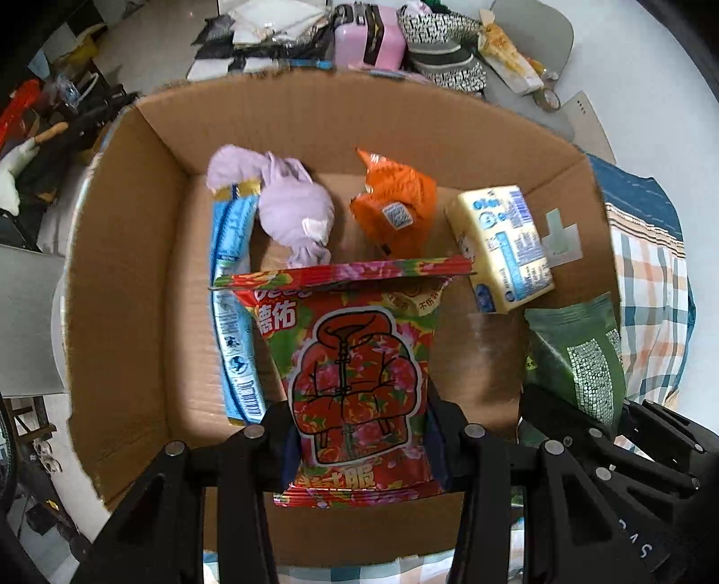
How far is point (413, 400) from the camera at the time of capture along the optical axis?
0.088 m

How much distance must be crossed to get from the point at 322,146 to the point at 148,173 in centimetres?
13.5

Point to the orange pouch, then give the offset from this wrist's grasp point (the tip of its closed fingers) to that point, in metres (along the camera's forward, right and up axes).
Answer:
(396, 202), offset (0.042, 0.022, 0.103)

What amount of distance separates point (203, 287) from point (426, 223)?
6.92 inches

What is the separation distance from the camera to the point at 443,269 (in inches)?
3.20

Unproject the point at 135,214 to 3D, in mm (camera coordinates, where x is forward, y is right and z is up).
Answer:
(136, -158, 63)

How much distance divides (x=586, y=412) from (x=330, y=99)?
0.699 feet

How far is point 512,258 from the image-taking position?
18.1 centimetres

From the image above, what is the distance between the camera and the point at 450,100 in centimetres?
12.7

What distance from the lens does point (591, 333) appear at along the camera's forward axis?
0.108m

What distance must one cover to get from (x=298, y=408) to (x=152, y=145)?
20.6cm

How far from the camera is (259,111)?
135 millimetres

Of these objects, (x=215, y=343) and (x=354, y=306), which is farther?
(x=215, y=343)

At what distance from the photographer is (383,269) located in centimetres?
8.4

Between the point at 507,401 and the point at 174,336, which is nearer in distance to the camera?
the point at 174,336

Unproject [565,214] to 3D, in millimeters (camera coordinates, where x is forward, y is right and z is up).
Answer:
(177, 172, 78)

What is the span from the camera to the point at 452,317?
224mm

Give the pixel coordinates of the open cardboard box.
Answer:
(117,269)

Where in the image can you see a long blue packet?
(235, 337)

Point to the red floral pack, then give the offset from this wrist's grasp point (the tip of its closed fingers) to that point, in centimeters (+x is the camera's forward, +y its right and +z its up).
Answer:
[355,359], offset (-4.5, -0.2, 1.8)

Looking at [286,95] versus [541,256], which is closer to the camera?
[286,95]
